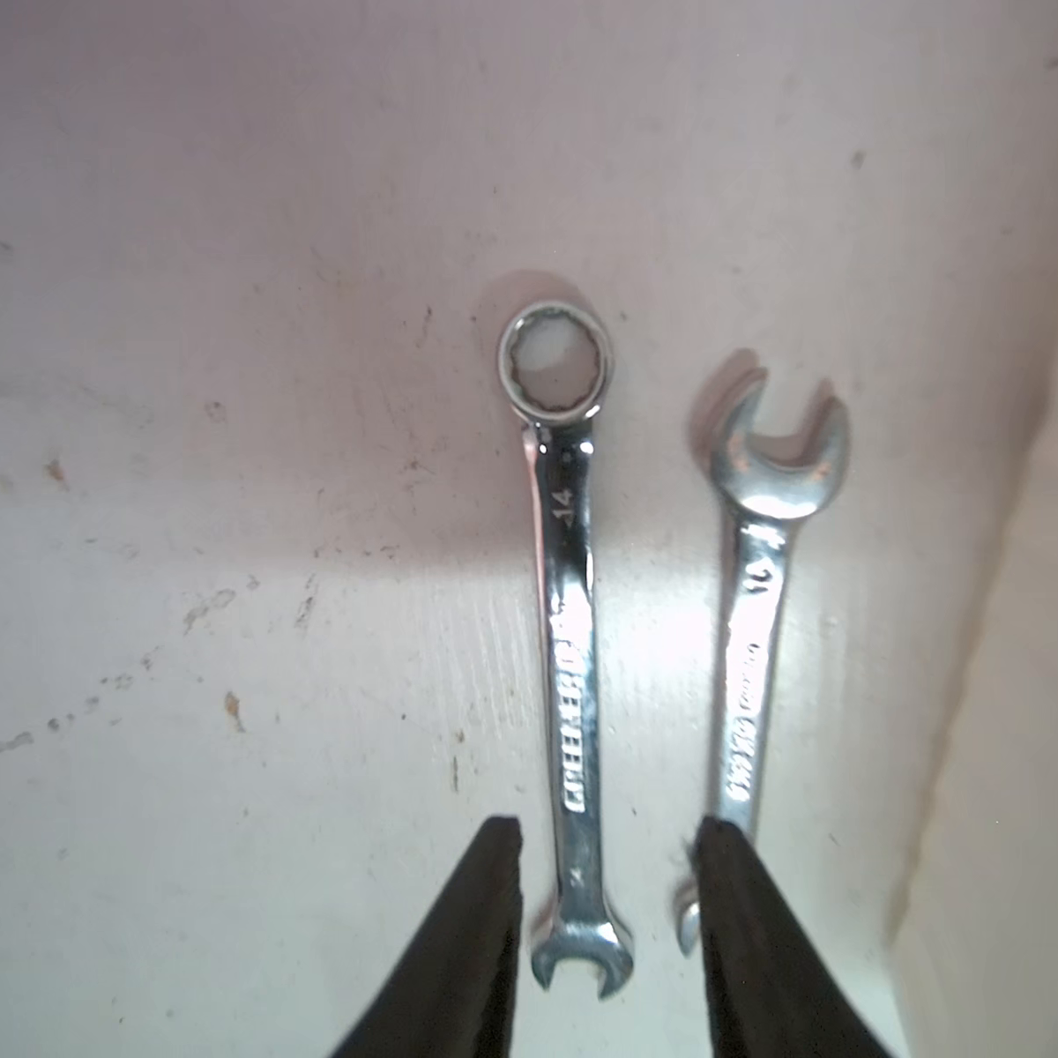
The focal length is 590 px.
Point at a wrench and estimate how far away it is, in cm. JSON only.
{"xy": [584, 931], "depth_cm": 16.4}
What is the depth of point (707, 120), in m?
0.11
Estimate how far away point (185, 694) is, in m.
0.14
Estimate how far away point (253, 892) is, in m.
0.16
